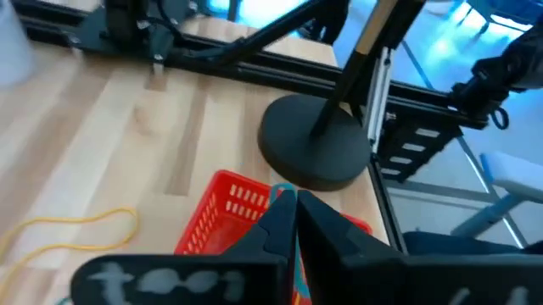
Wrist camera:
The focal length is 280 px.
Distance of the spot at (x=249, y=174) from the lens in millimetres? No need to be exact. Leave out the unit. 330
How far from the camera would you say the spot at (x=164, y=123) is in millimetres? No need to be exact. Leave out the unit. 348
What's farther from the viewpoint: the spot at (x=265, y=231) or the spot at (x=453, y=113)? spot at (x=453, y=113)
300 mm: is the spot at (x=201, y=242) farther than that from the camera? No.
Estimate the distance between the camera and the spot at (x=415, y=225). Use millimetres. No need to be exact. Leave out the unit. 1399
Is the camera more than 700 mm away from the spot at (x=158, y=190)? No.
